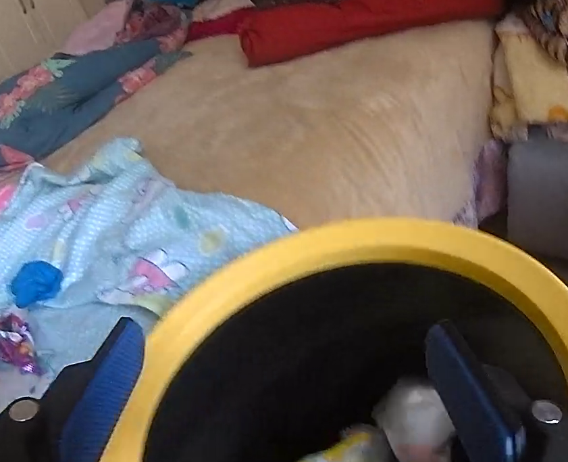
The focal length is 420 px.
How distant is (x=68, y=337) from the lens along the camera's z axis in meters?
0.32

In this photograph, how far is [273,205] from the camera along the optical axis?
392mm

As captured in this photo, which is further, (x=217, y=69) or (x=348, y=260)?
(x=217, y=69)

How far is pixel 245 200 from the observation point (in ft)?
1.31

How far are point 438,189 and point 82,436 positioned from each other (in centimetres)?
53.6

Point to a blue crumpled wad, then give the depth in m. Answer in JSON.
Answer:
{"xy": [36, 281], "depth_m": 0.379}

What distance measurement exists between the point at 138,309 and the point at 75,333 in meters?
0.07

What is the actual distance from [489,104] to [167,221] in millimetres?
586

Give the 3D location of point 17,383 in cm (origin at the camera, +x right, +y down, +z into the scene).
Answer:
(-23.2, 13.5, 29.0)

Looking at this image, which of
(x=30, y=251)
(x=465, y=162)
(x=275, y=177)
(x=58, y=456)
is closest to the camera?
(x=58, y=456)

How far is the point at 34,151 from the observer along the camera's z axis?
0.88 meters

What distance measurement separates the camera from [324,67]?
0.62m

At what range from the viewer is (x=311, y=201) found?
0.40m

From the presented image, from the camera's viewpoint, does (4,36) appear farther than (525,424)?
Yes

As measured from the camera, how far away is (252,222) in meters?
0.36

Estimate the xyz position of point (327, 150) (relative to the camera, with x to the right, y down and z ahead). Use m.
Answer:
(0.046, -0.085, 0.435)

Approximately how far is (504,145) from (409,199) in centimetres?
33.0

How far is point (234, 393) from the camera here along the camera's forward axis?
27.7cm
